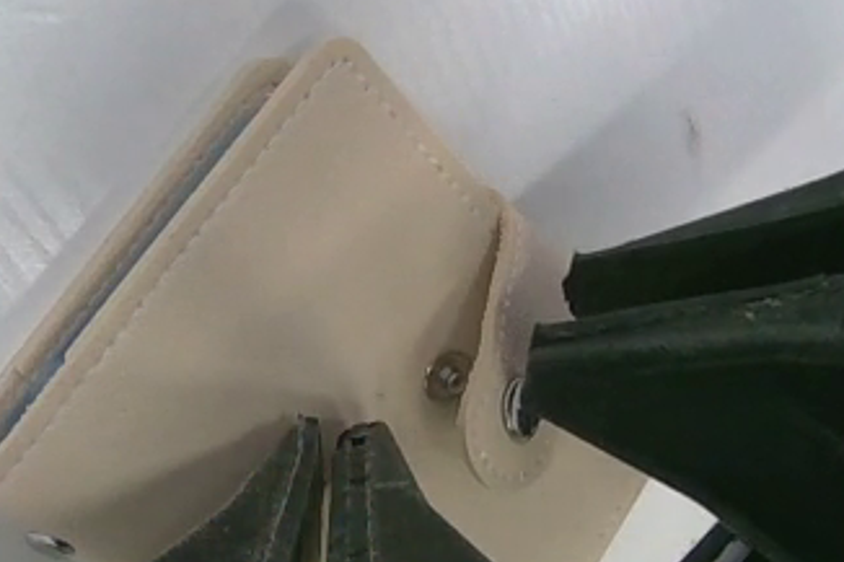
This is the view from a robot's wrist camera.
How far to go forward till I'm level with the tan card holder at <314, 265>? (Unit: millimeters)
17 mm
